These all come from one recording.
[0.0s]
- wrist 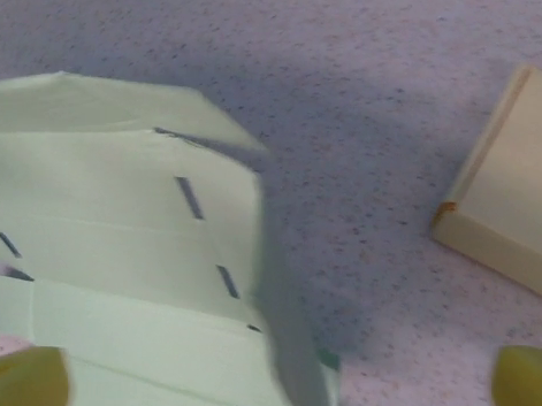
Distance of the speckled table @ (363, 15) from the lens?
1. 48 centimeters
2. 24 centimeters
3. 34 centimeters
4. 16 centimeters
3. 34 centimeters
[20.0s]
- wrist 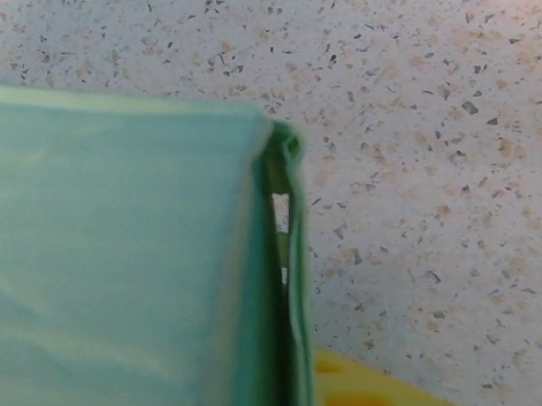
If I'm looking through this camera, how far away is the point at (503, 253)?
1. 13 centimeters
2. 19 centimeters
1. 13 centimeters
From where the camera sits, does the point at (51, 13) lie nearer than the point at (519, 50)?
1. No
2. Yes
1. No
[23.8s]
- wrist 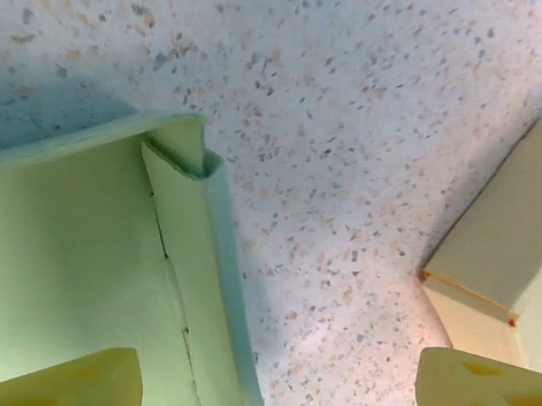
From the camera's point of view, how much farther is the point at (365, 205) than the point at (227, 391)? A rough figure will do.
6 centimeters
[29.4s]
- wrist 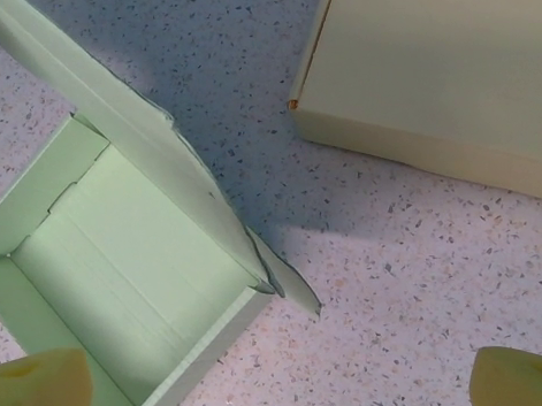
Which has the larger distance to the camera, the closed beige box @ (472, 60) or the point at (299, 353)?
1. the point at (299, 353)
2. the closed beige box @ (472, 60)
1. the point at (299, 353)
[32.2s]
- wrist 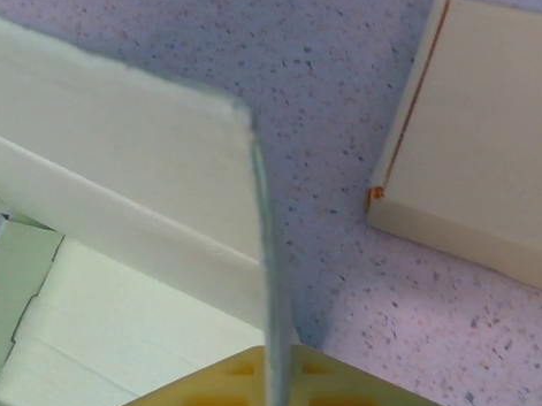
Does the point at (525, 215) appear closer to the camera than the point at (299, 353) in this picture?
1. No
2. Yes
1. No
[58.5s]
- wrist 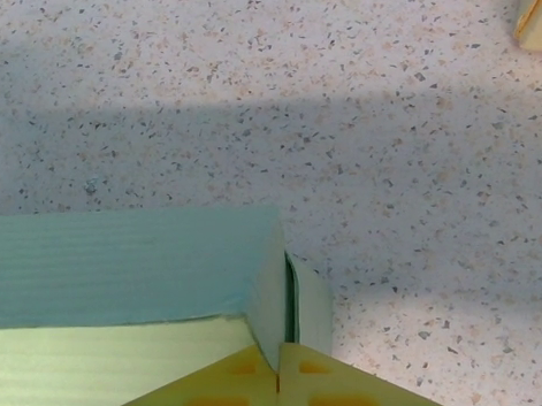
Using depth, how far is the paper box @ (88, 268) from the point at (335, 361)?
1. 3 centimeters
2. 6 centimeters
2. 6 centimeters
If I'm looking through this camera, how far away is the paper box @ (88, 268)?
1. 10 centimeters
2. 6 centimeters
1. 10 centimeters
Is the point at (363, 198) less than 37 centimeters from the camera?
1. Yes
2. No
1. Yes
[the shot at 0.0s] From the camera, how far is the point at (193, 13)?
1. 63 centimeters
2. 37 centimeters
2. 37 centimeters
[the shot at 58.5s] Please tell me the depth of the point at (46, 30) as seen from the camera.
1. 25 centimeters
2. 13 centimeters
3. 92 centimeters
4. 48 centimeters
1. 25 centimeters
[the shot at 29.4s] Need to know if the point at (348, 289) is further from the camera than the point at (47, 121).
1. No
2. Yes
1. No
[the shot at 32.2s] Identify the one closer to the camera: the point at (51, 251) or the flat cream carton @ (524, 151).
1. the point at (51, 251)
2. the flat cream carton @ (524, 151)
2. the flat cream carton @ (524, 151)
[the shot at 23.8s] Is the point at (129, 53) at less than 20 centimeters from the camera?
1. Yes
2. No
1. Yes
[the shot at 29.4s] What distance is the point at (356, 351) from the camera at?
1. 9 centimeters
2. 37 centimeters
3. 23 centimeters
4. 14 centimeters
3. 23 centimeters
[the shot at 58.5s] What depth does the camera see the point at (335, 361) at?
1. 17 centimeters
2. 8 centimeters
2. 8 centimeters
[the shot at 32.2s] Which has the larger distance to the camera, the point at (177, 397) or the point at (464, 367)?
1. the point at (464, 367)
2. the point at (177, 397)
1. the point at (464, 367)
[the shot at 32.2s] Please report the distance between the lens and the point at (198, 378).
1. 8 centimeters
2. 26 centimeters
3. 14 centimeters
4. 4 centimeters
1. 8 centimeters
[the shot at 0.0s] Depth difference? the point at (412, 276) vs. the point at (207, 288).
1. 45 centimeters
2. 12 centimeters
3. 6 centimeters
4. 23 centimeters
3. 6 centimeters
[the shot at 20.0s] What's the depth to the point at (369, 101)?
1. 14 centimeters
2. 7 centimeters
1. 14 centimeters
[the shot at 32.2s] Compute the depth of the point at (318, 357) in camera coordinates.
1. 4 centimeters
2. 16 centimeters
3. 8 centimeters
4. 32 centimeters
3. 8 centimeters
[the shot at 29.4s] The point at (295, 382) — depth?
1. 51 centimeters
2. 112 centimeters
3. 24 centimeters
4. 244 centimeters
3. 24 centimeters
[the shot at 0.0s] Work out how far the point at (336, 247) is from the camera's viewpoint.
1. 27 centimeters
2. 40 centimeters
1. 27 centimeters
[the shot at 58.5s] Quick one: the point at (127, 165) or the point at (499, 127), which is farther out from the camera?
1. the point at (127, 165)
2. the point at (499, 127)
1. the point at (127, 165)
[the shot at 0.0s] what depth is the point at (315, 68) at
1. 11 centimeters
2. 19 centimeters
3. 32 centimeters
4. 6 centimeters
3. 32 centimeters
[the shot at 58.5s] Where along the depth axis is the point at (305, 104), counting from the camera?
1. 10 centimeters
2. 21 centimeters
2. 21 centimeters
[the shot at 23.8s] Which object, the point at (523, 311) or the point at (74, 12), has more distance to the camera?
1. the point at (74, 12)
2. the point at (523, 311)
2. the point at (523, 311)
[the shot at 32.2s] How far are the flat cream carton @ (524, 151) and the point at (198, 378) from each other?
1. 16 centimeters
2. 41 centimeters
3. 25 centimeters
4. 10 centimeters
1. 16 centimeters
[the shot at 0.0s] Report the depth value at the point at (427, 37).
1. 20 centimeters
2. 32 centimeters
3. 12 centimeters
2. 32 centimeters
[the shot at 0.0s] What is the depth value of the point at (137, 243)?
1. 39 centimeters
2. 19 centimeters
2. 19 centimeters
